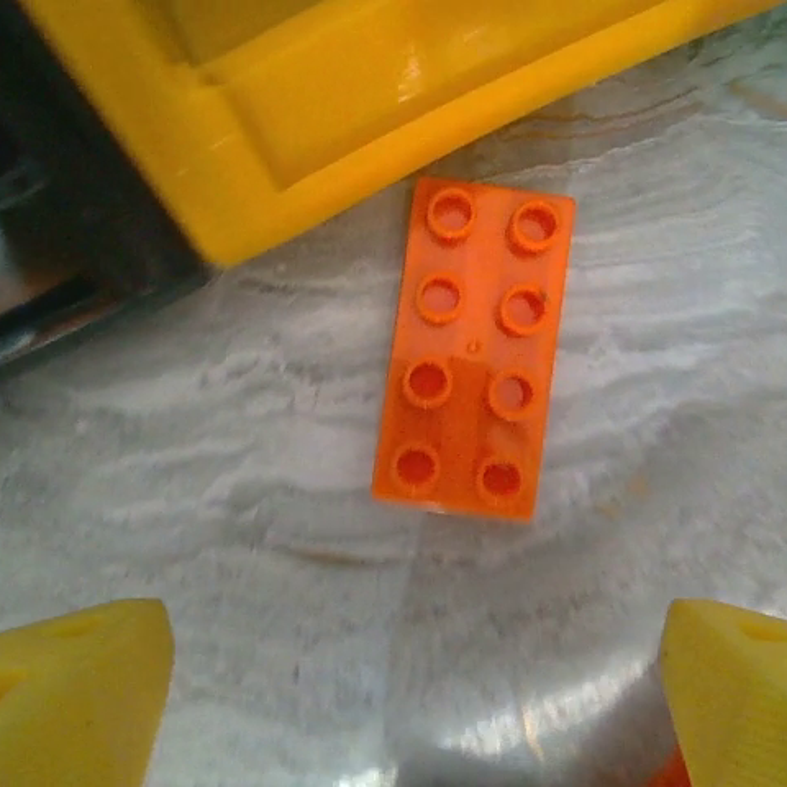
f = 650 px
In the pointing direction, the distance still to close between the jaws and the orange-red lego at column 481, row 302 is 5.1 cm.
The yellow bin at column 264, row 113 sits 7.8 cm from the gripper's fingertips.
The left-right offset of the orange-red lego at column 481, row 302 with respect to the end effector is 1.3 cm to the right.
In my own camera frame, to point at the orange-red lego at column 481, row 302 I have to go up.
